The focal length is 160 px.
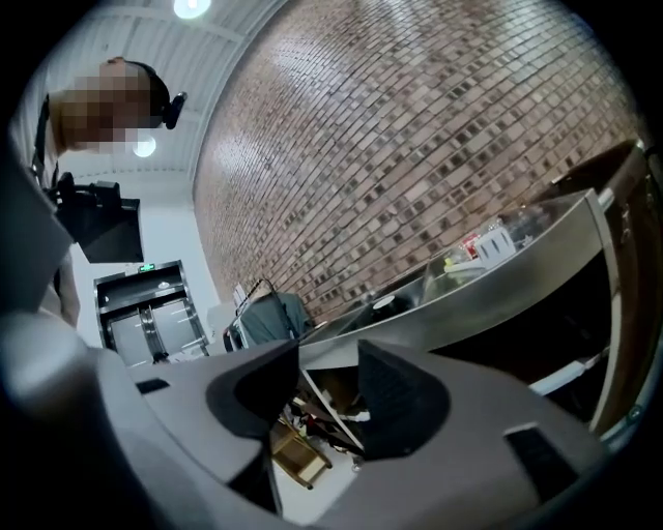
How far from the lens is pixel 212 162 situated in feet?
6.358

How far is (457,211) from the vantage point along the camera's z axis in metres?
0.508

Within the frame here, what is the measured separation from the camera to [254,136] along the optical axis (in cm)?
115.9

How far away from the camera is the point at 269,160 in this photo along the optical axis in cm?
107.8

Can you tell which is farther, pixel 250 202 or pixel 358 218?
pixel 250 202

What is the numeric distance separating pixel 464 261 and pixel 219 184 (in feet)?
8.873

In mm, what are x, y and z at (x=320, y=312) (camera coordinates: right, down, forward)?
(-73, 342, 1059)

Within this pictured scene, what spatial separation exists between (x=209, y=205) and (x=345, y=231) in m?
2.674

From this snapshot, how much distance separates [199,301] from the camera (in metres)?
2.659

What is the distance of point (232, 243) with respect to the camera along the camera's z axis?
1.760 meters

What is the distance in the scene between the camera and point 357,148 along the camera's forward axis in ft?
2.241

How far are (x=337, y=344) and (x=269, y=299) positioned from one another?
32.59 inches

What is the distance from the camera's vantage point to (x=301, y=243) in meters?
1.033

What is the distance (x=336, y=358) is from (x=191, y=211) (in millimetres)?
4802

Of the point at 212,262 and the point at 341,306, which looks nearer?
the point at 341,306

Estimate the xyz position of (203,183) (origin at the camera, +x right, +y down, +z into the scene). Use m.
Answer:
(-2.495, -1.554, 2.366)

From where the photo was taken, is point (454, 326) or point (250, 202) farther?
point (250, 202)
